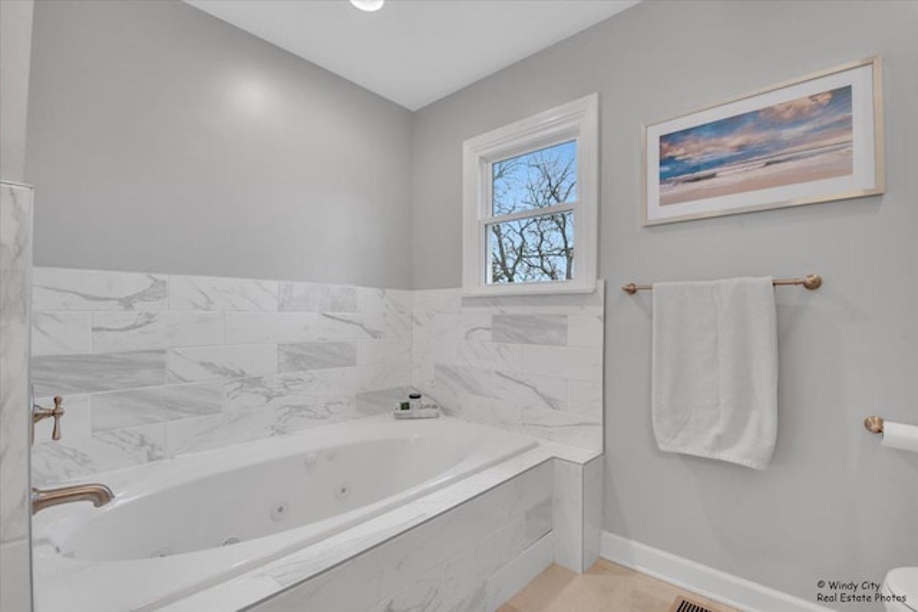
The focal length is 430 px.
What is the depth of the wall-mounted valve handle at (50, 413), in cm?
75.1
